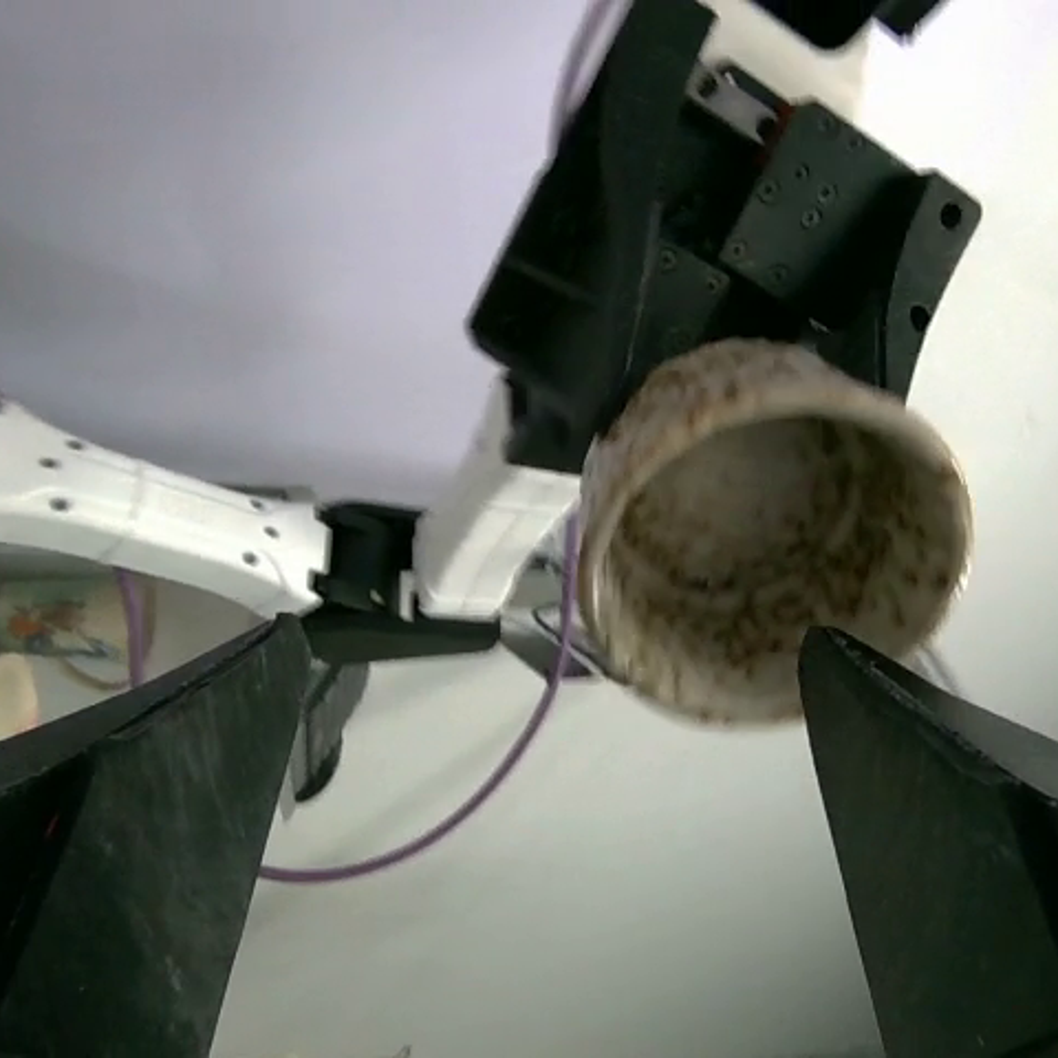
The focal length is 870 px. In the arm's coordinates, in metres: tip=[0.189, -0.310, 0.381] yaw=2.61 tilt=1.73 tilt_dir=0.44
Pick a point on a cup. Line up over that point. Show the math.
Cup: pixel (768, 497)
Spot straight below the gripper: (551, 637)
Error right in the picture ≈ -0.018 m, after correcting for the viewing angle (in raw pixels, the point is right of the landing spot)
Error up in the picture ≈ -0.028 m, after correcting for the viewing angle (in raw pixels, the point is above the landing spot)
Picture right, in the arm's axes = (cos(yaw), sin(yaw)) = (cos(2.61), sin(2.61)) = (-0.862, 0.507)
Picture up, in the arm's axes = (-sin(yaw), cos(yaw)) = (-0.507, -0.862)
Move = error right × picture right + error up × picture up = -0.018 × (-0.862, 0.507) + (-0.028) × (-0.507, -0.862) = (0.030, 0.015) m
Target = tip + move = (0.189, -0.310) + (0.030, 0.015) = (0.219, -0.295) m
Distance to move = √(0.030² + 0.015²) = 0.034 m
Lined up before the move (within 0.02 m)? 0.034 ≥ 0.02, so no
